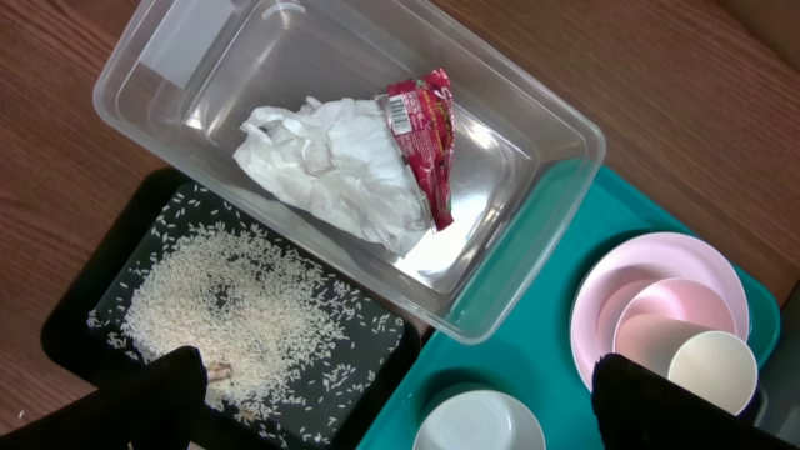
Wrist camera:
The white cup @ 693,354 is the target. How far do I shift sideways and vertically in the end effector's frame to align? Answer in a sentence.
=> To line the gripper up with the white cup @ 693,354 in its own frame, it should move 23.0 centimetres right and 15.8 centimetres down.
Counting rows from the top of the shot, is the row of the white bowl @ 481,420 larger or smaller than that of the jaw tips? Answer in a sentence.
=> The row number is larger for the white bowl @ 481,420.
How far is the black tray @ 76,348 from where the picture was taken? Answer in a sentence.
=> From where the picture was taken, the black tray @ 76,348 is about 35.5 centimetres away.
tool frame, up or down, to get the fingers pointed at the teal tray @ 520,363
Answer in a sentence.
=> For pointing at the teal tray @ 520,363, the required vertical shift in the gripper's frame is down.
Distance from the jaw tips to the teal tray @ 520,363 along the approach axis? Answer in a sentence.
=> The approach-axis offset between the TCP and the teal tray @ 520,363 is 23.1 centimetres.
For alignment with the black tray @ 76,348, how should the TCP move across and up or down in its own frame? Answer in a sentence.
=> To line the gripper up with the black tray @ 76,348 in its own frame, it should move 28.8 centimetres left and 18.1 centimetres down.
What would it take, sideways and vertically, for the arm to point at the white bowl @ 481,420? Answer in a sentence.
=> Pointing the fingers straight at the white bowl calls for a shift of 7.8 centimetres right and 27.3 centimetres down.
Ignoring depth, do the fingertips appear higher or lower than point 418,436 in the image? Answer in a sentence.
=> The fingertips are higher in the image.
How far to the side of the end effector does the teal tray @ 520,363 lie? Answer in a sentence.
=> The left/right gap between the gripper fingers and the teal tray @ 520,363 measures 11.8 centimetres right.
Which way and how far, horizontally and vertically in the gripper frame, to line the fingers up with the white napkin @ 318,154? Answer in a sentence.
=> To center the white napkin @ 318,154 on the tool axis, the gripper moves 7.0 centimetres left and 2.3 centimetres down.
